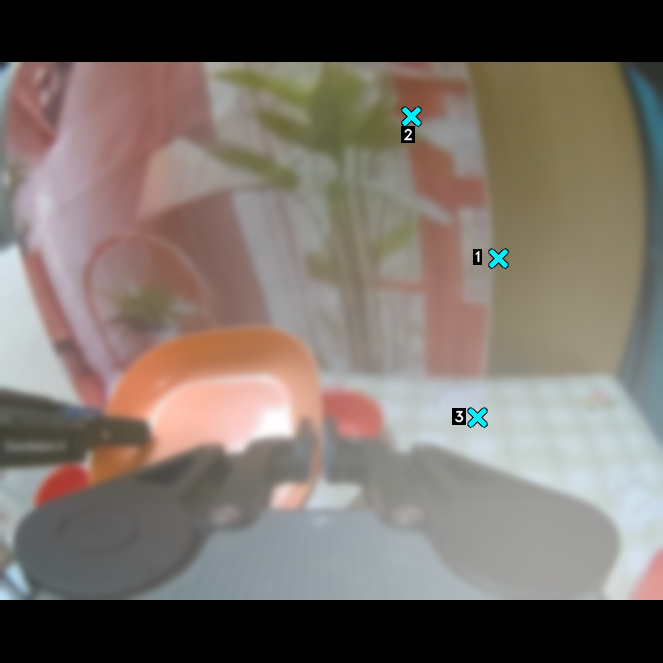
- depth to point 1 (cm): 41
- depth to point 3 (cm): 39
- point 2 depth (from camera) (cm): 33
